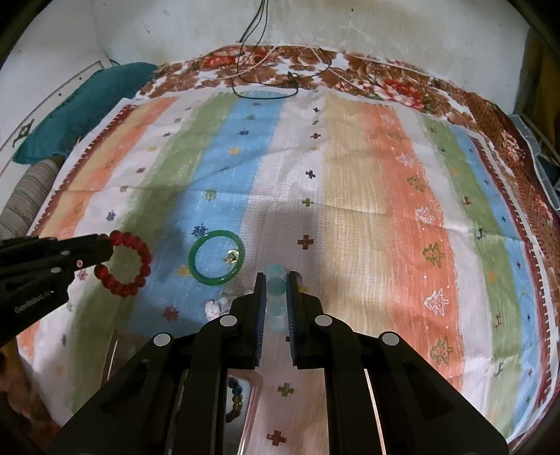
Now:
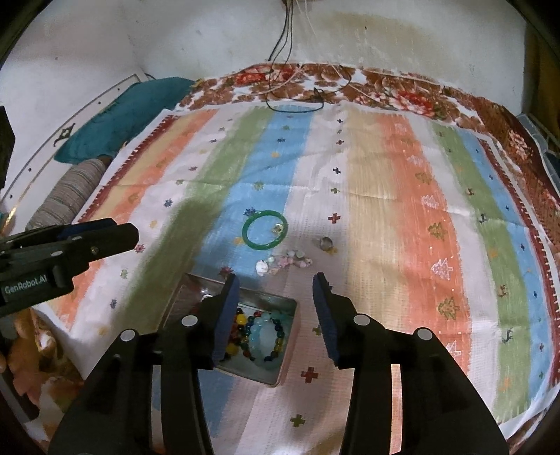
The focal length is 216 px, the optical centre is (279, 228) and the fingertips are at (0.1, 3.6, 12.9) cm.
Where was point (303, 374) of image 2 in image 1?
[269, 437]
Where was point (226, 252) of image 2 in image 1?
[170, 287]
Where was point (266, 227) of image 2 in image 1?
[218, 253]
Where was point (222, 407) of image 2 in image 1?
out of view
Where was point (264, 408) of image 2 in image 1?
out of view
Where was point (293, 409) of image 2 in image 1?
out of view
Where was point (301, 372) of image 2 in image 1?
[267, 434]
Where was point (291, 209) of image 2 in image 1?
[249, 228]
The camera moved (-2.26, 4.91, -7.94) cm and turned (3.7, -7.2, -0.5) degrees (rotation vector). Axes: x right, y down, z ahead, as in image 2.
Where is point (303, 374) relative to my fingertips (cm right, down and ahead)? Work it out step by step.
Same point in image 1: (269, 437)
Lens distortion: too large to triangulate
Depth ≈ 20.2 cm
Right of the camera ≈ 2.7 cm
Down from the camera ≈ 16.4 cm
Offset = (right, down, depth) - fingertips = (2.7, 16.4, 20.2) - (0.1, 3.6, 12.9) = (2.6, 12.8, 7.3) cm
Would closing now pinch that exact spot? no
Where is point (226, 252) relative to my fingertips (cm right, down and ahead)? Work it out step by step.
Same point in image 1: (170, 287)
Lens distortion: too large to triangulate
Depth ≈ 32.0 cm
Right of the camera ≈ -8.0 cm
Down from the camera ≈ 3.7 cm
Offset = (right, down, depth) - fingertips = (-8.0, 3.7, 32.0) - (0.1, 3.6, 12.9) = (-8.1, 0.1, 19.1) cm
Would closing now pinch that exact spot? no
